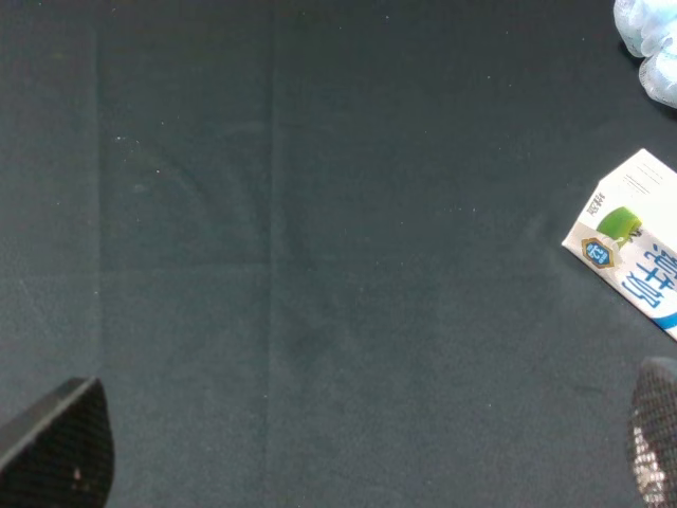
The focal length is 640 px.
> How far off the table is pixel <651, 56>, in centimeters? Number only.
2.7
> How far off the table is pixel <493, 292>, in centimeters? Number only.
0.0
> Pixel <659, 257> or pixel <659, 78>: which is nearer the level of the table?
pixel <659, 78>
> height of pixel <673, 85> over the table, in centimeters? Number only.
2.9
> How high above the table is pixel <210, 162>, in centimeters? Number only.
0.0
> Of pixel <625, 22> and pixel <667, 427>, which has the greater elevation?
pixel <667, 427>
